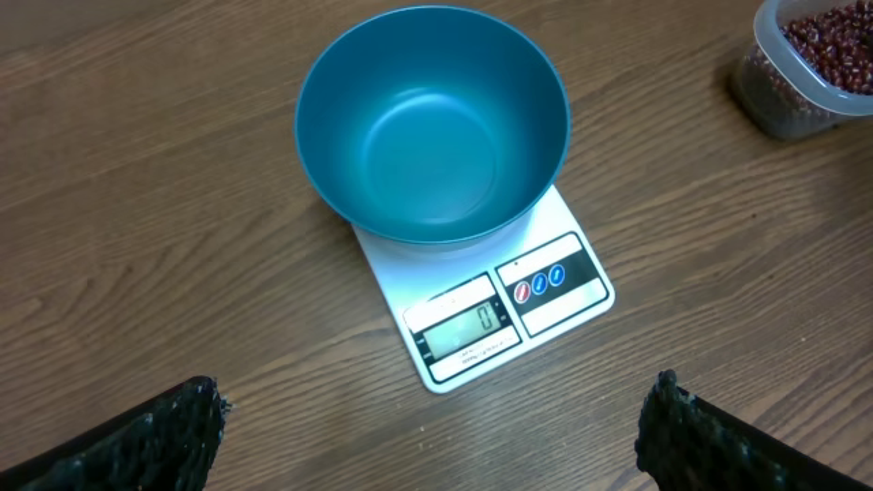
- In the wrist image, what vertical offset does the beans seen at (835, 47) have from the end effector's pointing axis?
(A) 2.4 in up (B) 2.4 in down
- A
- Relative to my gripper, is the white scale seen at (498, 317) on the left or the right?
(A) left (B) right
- B
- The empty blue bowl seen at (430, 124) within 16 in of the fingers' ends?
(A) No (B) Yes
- B
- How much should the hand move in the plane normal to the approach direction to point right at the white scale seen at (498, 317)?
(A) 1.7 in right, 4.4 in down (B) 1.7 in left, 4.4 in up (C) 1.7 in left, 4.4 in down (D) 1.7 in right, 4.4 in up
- A
